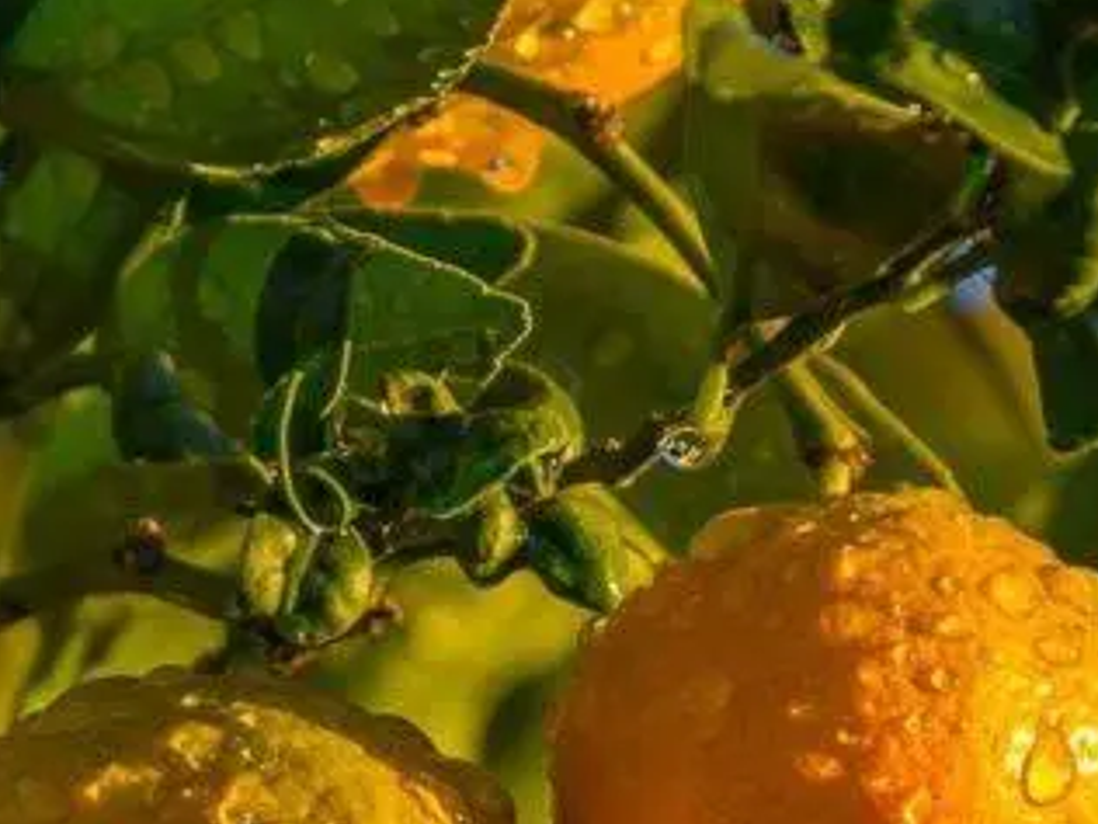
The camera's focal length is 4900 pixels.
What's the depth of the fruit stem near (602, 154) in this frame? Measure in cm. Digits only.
32.4
